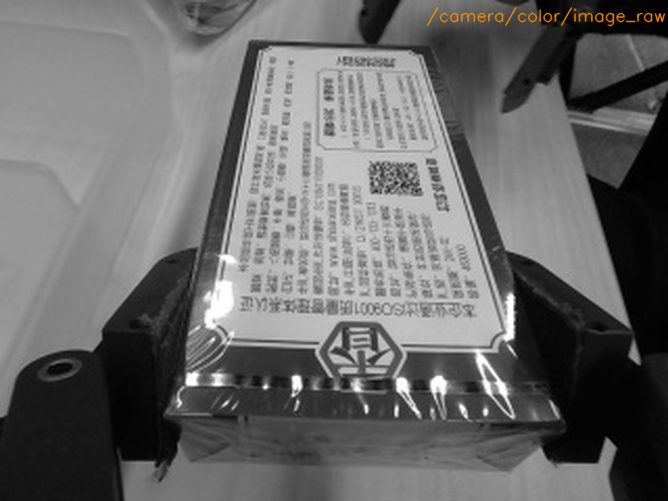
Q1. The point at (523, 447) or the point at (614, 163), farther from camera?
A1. the point at (614, 163)

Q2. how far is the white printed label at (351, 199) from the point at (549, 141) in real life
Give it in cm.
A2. 22.0 cm

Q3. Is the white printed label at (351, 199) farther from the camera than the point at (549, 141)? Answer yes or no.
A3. no

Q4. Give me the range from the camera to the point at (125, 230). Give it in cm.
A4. 19.5 cm

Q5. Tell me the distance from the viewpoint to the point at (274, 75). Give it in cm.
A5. 13.7 cm

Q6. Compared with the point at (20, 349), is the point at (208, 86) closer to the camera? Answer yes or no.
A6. no

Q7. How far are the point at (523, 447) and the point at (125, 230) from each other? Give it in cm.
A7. 17.6 cm

